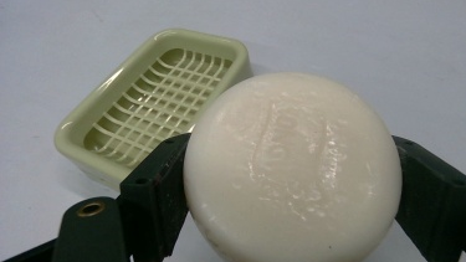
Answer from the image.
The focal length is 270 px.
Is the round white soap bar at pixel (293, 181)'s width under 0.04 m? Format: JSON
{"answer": false}
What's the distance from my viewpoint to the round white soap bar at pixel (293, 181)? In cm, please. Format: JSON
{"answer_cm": 7.2}
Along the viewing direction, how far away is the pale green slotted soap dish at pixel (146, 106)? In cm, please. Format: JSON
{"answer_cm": 18.8}
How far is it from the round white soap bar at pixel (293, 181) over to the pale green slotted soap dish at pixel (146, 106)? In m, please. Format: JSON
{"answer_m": 0.151}
